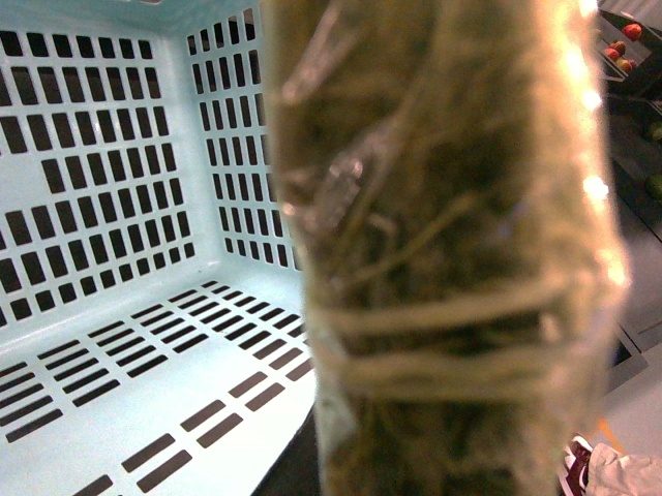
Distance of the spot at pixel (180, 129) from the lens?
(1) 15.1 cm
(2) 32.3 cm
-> (2) 32.3 cm
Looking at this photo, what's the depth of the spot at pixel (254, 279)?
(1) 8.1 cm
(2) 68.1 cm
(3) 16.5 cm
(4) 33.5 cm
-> (4) 33.5 cm
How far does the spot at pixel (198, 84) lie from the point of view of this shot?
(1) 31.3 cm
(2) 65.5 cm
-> (1) 31.3 cm
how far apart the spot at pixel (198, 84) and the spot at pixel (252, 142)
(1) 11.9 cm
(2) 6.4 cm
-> (2) 6.4 cm
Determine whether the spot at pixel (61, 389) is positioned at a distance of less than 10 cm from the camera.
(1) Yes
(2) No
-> (2) No
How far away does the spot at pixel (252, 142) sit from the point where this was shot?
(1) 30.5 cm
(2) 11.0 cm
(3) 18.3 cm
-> (1) 30.5 cm
